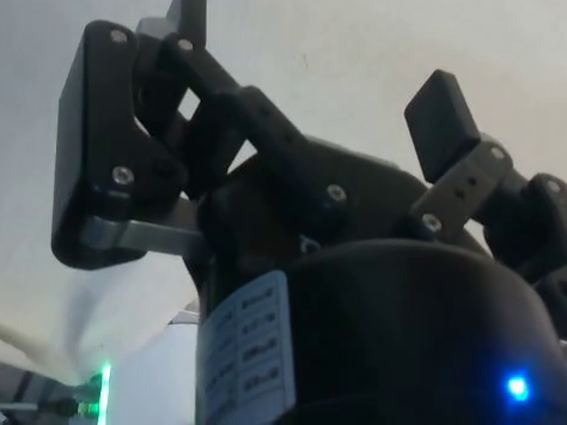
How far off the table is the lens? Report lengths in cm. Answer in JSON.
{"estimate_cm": 36.7}
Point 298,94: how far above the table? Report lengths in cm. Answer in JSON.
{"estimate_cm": 0.0}
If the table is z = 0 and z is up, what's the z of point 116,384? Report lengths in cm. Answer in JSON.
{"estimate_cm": 3.3}
